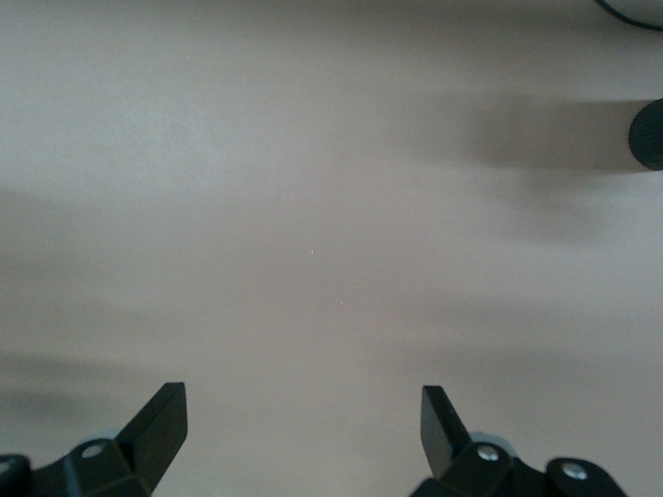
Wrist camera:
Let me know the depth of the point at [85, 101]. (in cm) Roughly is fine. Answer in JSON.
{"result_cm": 57}
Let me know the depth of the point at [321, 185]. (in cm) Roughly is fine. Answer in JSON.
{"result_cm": 57}
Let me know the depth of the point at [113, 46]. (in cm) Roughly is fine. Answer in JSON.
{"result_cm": 56}
